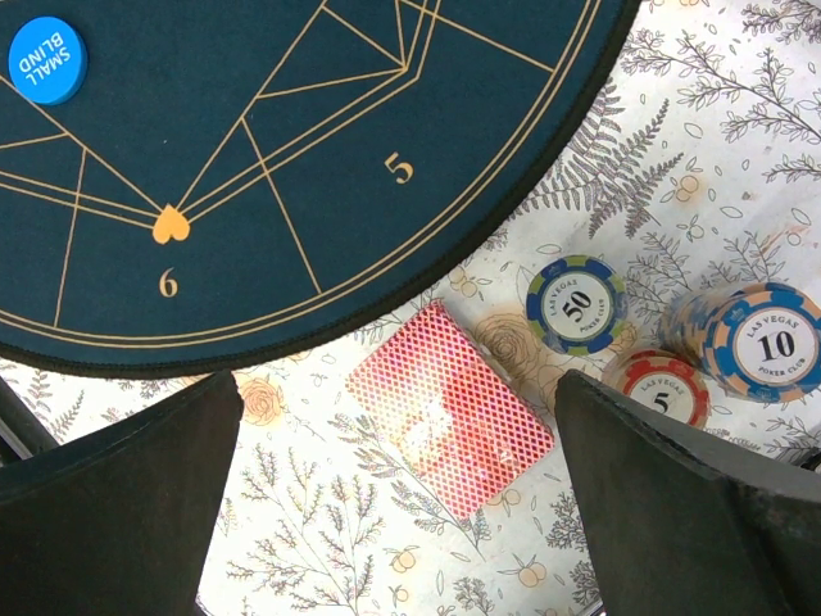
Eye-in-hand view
If the picture were mirrored horizontally, on which side of the red-backed card deck would the blue small-blind disc show up, left or right? right
If you convert top-origin pixel y to y-up coordinates using y' = height - y, which has the larger y', the red-backed card deck or the blue small-blind disc? the blue small-blind disc
A vertical line starts at the photo's centre and slides sideways. To cross the blue small-blind disc before reaching a side edge, which way should it slide, right or left? left
